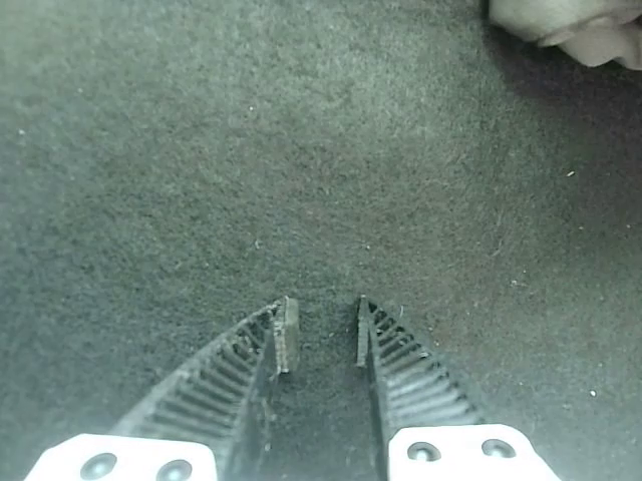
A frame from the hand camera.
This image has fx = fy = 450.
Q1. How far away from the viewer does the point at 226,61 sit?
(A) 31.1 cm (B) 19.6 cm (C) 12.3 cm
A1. C

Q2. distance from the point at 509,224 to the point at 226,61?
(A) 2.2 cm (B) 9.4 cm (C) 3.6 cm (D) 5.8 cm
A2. B

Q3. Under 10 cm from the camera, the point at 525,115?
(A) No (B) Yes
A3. A

